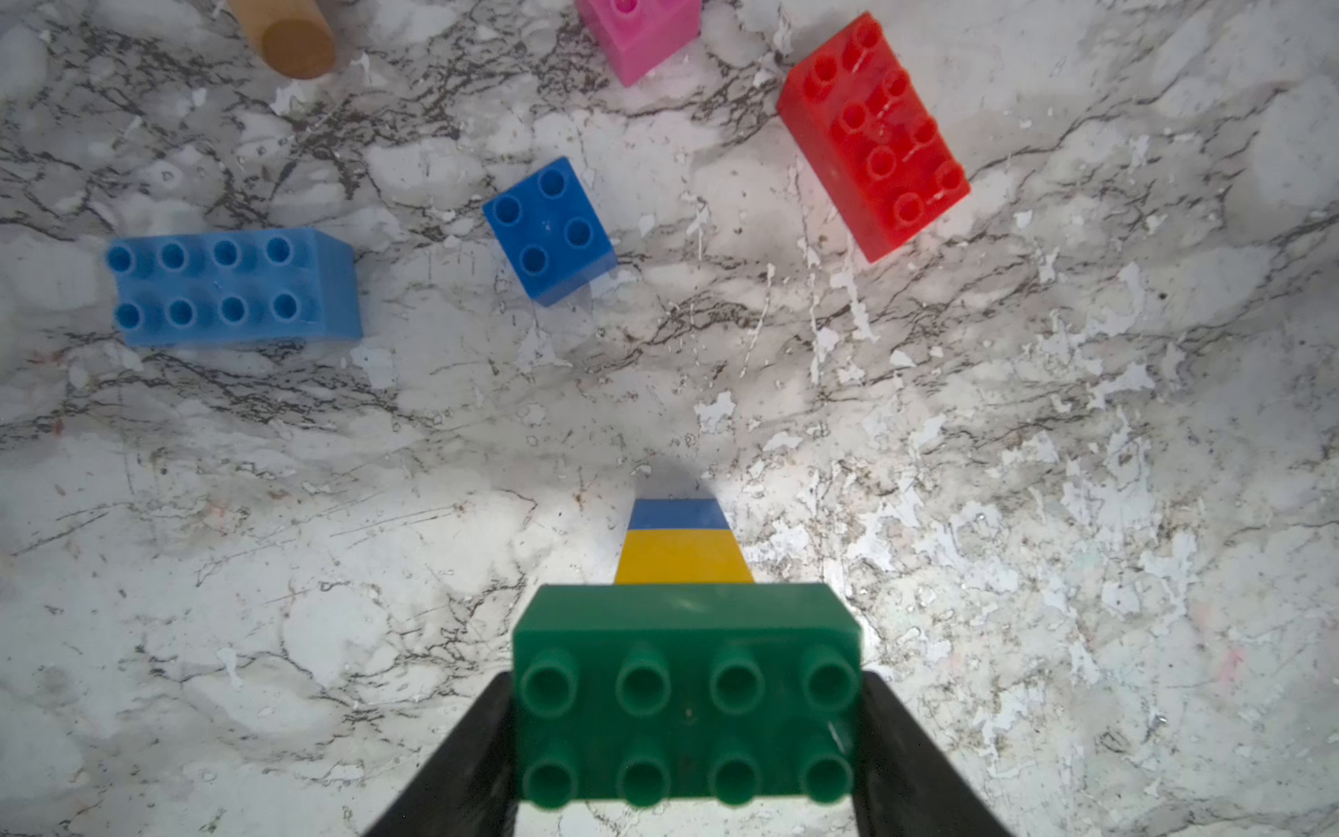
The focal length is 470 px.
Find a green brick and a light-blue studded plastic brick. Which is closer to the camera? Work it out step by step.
Green brick: at (685, 690), depth ≈ 7.8 cm
Light-blue studded plastic brick: at (267, 283), depth ≈ 14.7 cm
Depths: 7.8 < 14.7
Answer: green brick
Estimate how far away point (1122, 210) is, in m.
0.173
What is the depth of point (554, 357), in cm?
17.2
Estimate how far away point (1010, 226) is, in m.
0.172
